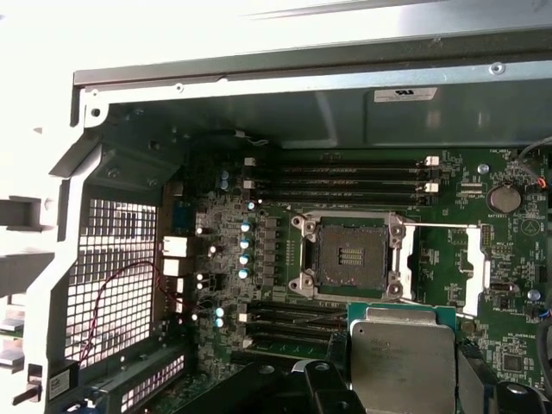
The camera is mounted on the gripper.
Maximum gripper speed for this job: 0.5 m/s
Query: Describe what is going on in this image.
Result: A black gripper holds a processor inside an open computer case, near an open socket on a green motherboard.
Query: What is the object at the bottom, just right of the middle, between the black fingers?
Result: a CPU
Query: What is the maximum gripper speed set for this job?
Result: 0.5 m/s
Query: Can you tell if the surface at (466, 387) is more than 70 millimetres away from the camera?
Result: Yes
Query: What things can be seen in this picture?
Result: computer case, motherboard, CPU, socket, memory slots, gripper
